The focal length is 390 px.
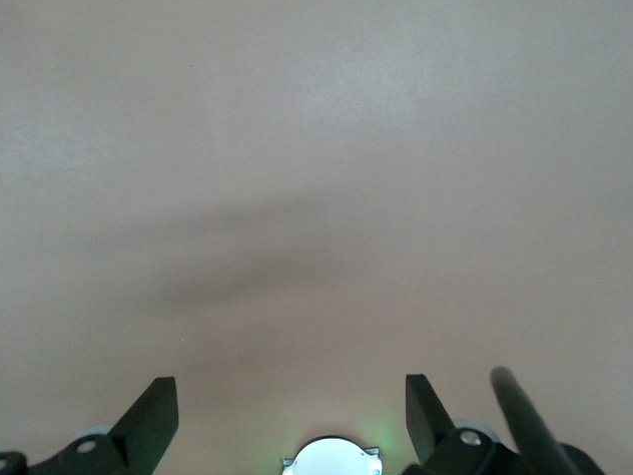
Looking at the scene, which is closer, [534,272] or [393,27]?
[393,27]

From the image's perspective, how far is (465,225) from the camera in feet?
2.017

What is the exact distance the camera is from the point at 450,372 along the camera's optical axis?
0.682 m

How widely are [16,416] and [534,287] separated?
0.956 m

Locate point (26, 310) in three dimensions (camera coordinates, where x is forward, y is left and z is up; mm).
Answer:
(661, 498, -125)

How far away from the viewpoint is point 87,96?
0.573m

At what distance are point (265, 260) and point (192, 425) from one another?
0.358 metres

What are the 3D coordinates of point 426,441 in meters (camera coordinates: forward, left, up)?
(0.123, -0.035, -0.065)

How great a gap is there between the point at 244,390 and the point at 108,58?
1.902ft

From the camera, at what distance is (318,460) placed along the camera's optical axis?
68.3cm

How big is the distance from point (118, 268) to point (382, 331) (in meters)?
0.455

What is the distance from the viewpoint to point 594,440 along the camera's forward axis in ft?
2.347

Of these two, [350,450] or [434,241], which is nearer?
[434,241]

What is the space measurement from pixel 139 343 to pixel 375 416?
0.442 meters

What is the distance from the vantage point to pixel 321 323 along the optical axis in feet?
2.171

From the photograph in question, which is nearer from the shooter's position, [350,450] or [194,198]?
[194,198]

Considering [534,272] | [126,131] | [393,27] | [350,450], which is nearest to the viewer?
[393,27]

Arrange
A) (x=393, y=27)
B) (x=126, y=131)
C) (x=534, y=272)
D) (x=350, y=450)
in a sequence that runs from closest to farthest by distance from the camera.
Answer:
1. (x=393, y=27)
2. (x=126, y=131)
3. (x=534, y=272)
4. (x=350, y=450)

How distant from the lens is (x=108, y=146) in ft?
1.939

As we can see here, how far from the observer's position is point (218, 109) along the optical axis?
1.887ft

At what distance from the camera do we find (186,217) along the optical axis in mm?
618

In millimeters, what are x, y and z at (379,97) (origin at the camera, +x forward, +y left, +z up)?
(568, -92, 205)

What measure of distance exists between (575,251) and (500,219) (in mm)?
139
